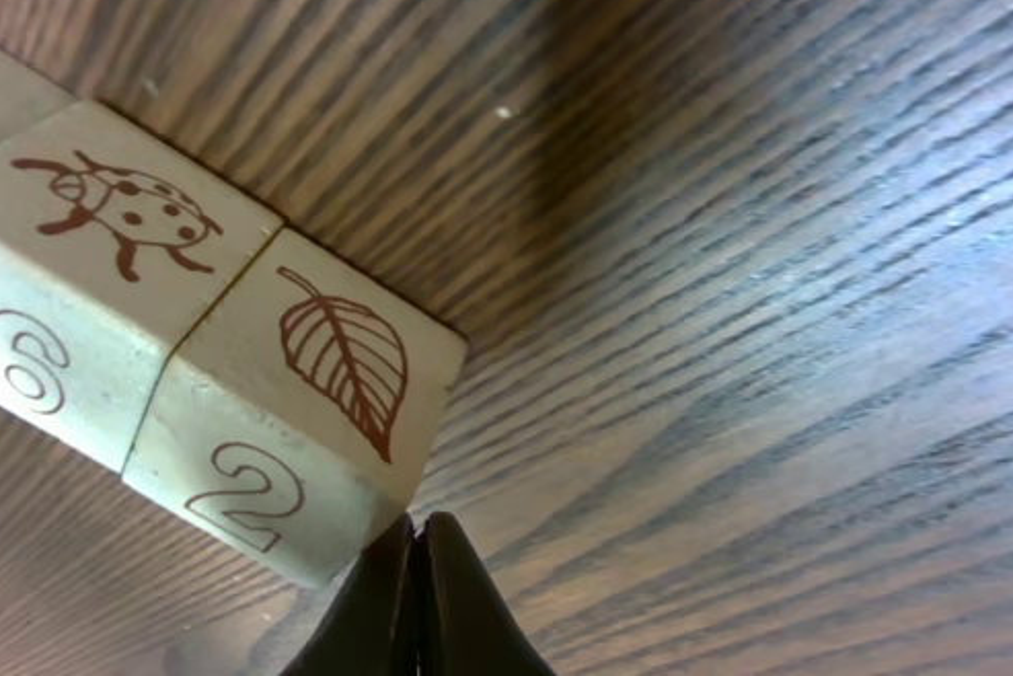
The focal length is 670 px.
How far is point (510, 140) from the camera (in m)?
0.08
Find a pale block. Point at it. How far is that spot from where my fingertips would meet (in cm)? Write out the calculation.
Where the fingertips would meet: at (413, 548), depth ~ 9.5 cm
Pale block: at (294, 411), depth ~ 7.6 cm
Forward = object depth - fingertip depth = 7.6 - 9.5 = -1.9 cm
Right of the fingertips ~ -1.3 cm
Down from the fingertips ~ -2.3 cm
Straight-line distance = sqrt(forward**2 + right**2 + down**2) = sqrt((-1.9)**2 + (-1.3)**2 + (-2.3)**2) = 3.3 cm
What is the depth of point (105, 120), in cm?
9.0
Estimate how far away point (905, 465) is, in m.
0.09
